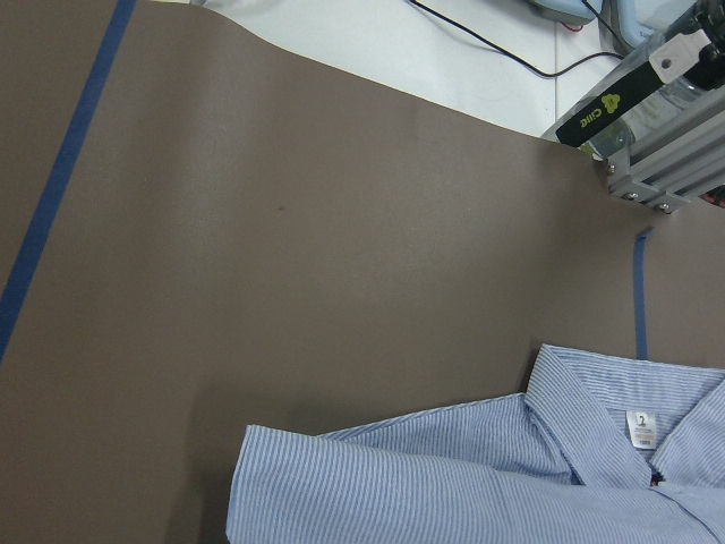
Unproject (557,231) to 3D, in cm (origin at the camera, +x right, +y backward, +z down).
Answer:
(14.4, -38.9, -3.2)

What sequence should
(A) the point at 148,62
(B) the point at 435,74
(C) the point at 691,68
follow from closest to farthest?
1. (A) the point at 148,62
2. (C) the point at 691,68
3. (B) the point at 435,74

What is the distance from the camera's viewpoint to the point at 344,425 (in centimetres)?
29.5

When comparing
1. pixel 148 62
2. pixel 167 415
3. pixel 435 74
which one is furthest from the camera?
pixel 435 74

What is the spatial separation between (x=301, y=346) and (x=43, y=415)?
13.0cm

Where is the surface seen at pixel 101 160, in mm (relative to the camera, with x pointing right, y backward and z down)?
(-145, -293, -64)

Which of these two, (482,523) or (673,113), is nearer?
(482,523)

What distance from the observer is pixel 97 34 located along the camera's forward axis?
0.31 m

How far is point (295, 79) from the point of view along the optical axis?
352 millimetres

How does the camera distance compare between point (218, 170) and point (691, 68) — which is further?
point (691, 68)

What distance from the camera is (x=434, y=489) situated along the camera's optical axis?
235 millimetres

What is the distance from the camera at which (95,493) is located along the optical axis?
0.805ft

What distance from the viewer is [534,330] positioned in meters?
0.36

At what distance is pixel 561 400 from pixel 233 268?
22.0cm

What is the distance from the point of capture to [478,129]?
39.3 centimetres

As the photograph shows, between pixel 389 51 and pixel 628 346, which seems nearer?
pixel 628 346

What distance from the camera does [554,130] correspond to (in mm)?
439

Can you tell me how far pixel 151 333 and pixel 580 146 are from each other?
346mm

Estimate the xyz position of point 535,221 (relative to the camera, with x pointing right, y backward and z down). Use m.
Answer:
(0.126, -0.385, -0.039)

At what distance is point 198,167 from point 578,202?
27.9 centimetres

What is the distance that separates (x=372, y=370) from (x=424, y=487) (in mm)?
87

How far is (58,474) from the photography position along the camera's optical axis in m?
0.24

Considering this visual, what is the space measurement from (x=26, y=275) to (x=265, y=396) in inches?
5.30
